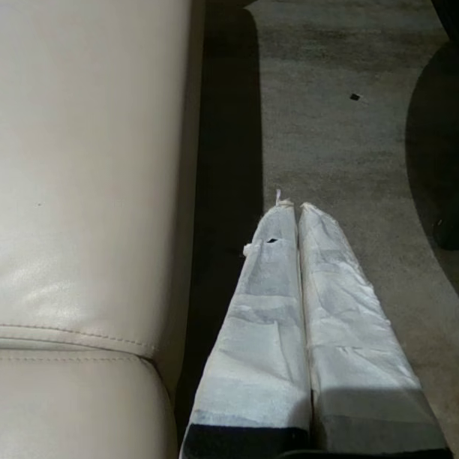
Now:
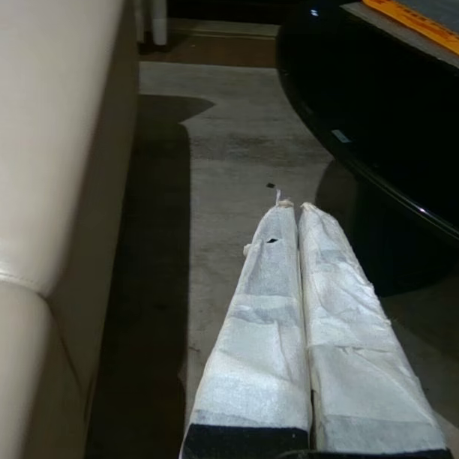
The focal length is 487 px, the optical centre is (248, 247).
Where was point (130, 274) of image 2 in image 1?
[196, 210]
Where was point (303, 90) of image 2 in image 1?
out of view
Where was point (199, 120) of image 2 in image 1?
[268, 4]
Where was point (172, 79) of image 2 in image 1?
out of view
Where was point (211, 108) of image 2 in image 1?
out of view
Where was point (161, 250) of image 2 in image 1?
[230, 180]
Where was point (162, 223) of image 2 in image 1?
[229, 144]
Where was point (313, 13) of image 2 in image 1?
out of view
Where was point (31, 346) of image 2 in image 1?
[147, 456]
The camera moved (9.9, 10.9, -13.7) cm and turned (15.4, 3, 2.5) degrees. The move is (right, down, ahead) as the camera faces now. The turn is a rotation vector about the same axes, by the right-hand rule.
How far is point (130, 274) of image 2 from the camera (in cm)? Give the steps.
Same point in image 1: (196, 210)
Lens distortion: small
Corrected for the turn = (196, 210) rotated by (-15.4, -3, -2.5) degrees = (170, 345)
Parallax in y = 345 − 274 = 71 px
Pixels from centre = 345 − 247 = 98 px
Depth = (focal length × move down − pixels from centre × move ahead) / parallax = (487 × 10.9 − 98 × (-13.7)) / 71 = (5308.3 − (-1342.6)) / 71 = 6650.9 / 71 = 93.7 cm
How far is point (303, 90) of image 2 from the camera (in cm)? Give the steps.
Same point in image 1: out of view, so can't triangulate
Estimated depth ≈ 62.6 cm
